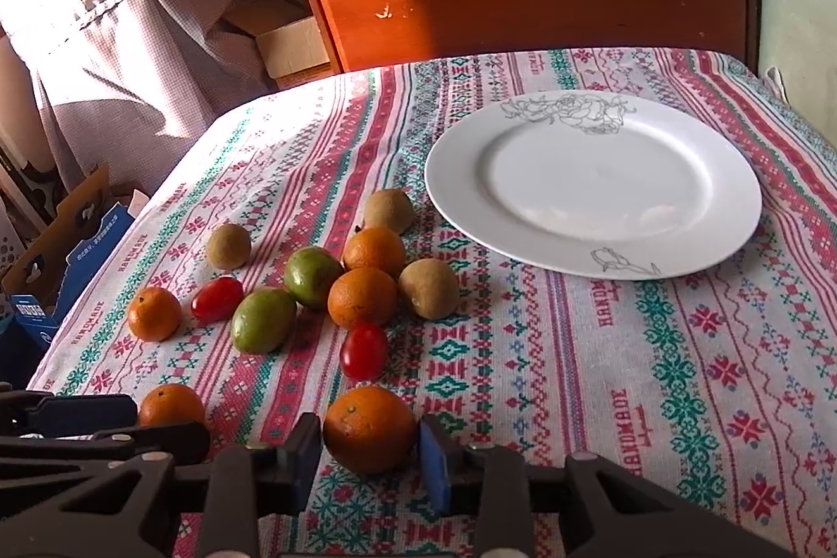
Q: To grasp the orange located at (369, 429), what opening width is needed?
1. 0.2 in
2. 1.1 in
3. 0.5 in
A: 2. 1.1 in
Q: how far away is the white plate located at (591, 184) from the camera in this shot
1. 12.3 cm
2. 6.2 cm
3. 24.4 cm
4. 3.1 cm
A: 3. 24.4 cm
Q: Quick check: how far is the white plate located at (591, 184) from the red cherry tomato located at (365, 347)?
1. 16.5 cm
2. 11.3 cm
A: 1. 16.5 cm
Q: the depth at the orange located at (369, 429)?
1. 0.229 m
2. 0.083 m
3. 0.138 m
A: 3. 0.138 m
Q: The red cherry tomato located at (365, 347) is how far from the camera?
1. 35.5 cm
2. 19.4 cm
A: 2. 19.4 cm
